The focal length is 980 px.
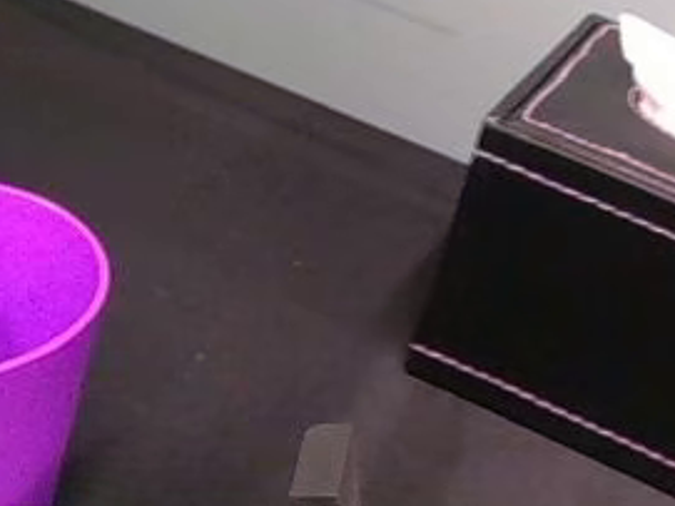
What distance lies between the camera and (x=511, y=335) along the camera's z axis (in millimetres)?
296

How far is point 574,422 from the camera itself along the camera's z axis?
0.983 ft

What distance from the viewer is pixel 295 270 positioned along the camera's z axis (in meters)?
0.356

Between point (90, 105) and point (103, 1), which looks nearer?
point (90, 105)

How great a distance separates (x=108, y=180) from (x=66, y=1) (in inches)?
6.02

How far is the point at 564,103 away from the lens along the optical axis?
288 millimetres

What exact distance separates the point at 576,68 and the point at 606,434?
4.67 inches

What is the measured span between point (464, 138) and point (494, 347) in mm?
442

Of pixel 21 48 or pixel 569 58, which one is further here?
pixel 21 48

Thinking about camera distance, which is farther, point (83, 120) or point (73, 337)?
point (83, 120)

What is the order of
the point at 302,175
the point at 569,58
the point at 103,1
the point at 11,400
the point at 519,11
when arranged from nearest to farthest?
the point at 11,400 < the point at 569,58 < the point at 302,175 < the point at 519,11 < the point at 103,1

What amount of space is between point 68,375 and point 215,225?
0.177 meters

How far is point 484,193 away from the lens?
10.92 inches

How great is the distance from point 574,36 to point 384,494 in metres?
0.172

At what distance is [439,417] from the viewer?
30.8 cm

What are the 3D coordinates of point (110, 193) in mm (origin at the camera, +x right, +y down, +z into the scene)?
(-80, -22, 373)

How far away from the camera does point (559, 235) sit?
0.272 metres

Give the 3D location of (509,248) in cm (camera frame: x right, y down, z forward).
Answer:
(5.0, -0.1, 28.2)

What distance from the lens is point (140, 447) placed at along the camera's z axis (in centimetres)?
27.8

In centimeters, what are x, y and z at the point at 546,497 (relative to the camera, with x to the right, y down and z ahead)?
(6.2, 7.3, 28.8)

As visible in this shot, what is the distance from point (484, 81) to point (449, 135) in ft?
0.175

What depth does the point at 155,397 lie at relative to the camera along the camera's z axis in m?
0.293

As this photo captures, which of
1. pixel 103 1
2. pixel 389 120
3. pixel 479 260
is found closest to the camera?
pixel 479 260
